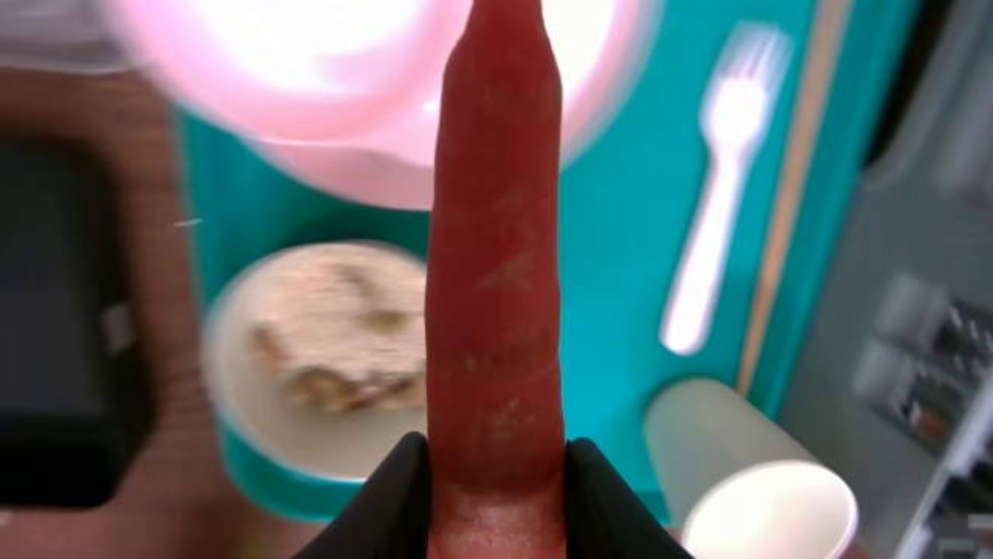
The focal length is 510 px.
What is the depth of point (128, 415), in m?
0.25
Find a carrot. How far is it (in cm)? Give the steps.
Position in the image: (494, 382)
Edges: (429, 279), (558, 278)
Size in pixels = √((558 − 429)² + (279 − 278)²) = 129 px
Actual size ≈ 2.1 cm
Depth = focal length × actual size / size in pixels = 510 × 2.1 / 129 = 8.3 cm
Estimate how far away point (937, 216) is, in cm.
19.7
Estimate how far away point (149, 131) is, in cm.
22.6
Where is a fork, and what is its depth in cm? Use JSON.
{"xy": [747, 83], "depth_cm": 22.3}
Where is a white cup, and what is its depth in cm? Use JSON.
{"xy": [764, 505], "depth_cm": 23.3}
